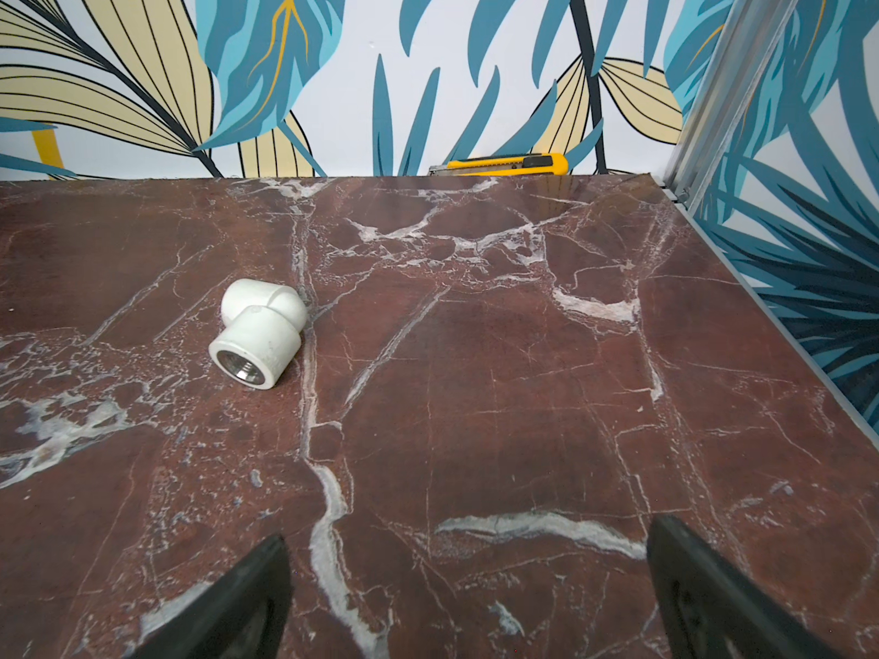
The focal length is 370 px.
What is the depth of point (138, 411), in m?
0.21
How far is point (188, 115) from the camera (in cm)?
36.8
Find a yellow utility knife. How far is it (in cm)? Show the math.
Position in the image: (532, 163)
Edges: (444, 165), (567, 164)
Apparent size = √((567 - 444)² + (165 - 164)²) = 123 px
True size ≈ 14.1 cm
Depth = focal length × true size / apparent size = 370 × 14.1 / 123 = 42.4 cm
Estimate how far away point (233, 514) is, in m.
0.18
